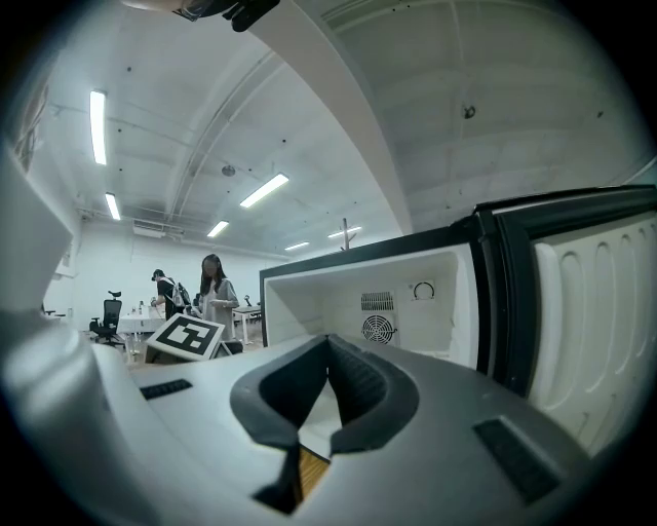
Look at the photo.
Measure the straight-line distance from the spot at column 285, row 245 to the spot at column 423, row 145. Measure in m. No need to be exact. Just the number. 5.44
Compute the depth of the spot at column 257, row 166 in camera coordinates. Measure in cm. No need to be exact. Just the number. 266
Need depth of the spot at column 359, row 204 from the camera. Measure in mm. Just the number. 4598
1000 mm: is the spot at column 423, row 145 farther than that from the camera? Yes
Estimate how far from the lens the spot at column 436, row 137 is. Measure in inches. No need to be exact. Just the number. 79
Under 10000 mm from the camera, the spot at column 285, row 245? Yes
